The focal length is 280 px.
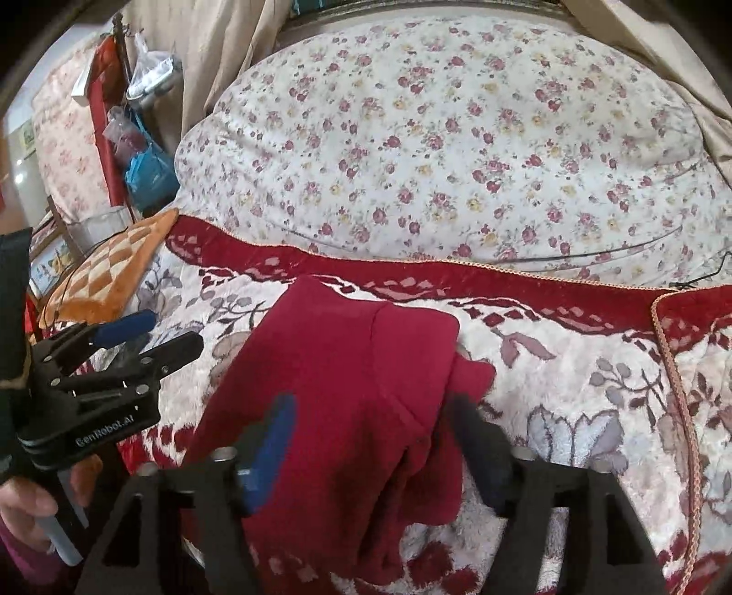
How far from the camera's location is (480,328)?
310mm

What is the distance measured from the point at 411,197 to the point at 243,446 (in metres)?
0.454

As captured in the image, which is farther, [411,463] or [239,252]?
[239,252]

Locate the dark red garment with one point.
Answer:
(330, 389)

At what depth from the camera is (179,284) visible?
487 mm

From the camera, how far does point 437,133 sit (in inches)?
15.54

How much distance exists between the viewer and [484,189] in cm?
39.2

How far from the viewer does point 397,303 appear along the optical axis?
14.18 inches

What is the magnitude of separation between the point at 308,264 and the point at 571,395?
454mm

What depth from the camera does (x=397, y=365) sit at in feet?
0.703

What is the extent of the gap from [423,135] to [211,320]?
1.516 ft

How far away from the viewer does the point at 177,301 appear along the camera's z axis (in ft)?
1.523

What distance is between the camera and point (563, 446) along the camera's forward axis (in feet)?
0.595

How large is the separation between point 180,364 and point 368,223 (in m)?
0.410

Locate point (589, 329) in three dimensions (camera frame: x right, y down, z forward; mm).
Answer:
(294, 6, 292)

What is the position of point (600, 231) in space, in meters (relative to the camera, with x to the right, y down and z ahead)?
(0.381, -0.153, 0.327)

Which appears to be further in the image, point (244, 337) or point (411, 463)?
point (244, 337)

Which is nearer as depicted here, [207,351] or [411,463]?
[411,463]
